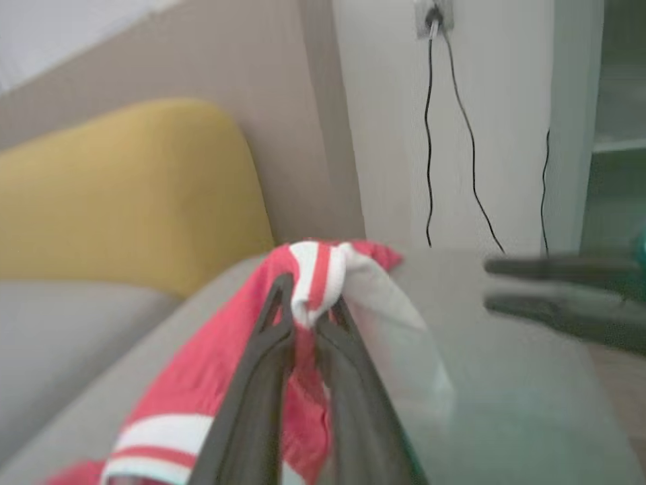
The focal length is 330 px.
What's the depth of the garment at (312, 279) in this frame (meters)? about 0.093 m
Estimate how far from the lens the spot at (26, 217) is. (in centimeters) about 77.0 cm
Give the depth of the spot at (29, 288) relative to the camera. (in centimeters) about 70.4 cm
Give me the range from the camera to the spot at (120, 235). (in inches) about 26.0 in
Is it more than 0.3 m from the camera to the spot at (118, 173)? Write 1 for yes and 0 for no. 1
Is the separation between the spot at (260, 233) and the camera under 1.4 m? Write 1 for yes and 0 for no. 1
